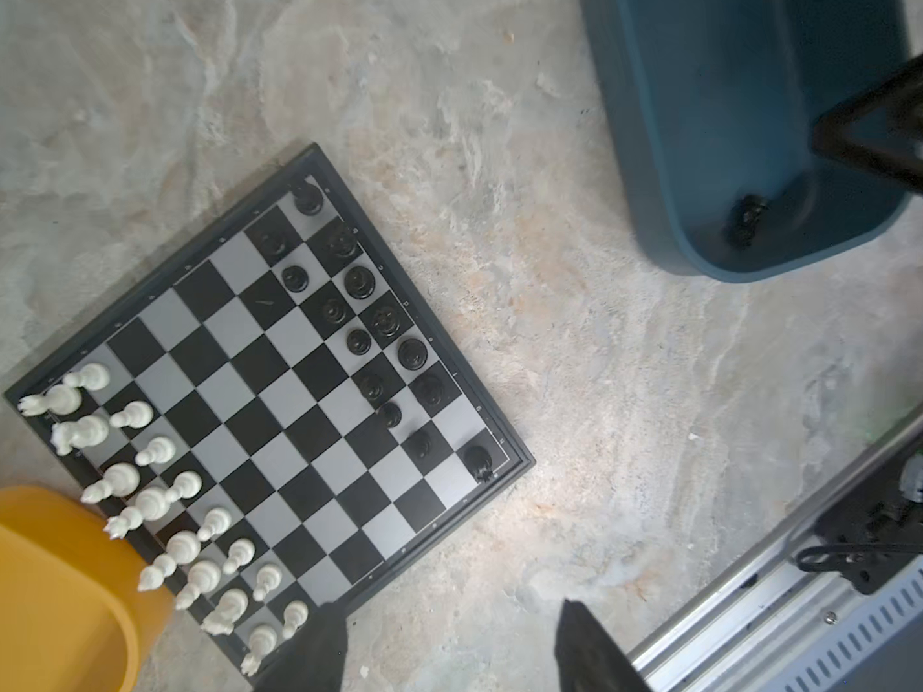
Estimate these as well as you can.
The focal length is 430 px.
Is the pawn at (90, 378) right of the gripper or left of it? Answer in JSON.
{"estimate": "left"}
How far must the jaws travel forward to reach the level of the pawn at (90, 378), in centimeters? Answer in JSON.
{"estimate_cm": 18.6}
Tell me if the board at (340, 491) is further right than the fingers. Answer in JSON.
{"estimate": false}
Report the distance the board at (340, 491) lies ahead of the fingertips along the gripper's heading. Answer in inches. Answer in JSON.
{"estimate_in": 6.8}
